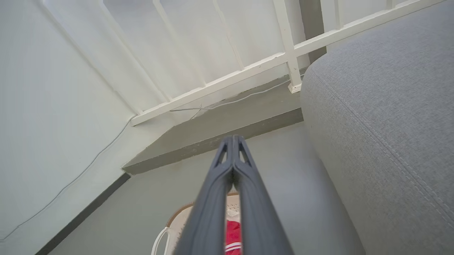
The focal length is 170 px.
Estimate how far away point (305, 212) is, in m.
0.47
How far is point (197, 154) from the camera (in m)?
0.87
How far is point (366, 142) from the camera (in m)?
0.23
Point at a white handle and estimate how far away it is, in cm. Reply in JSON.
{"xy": [166, 229], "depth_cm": 45.6}
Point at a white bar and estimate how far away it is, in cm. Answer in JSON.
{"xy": [275, 60], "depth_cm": 71.7}
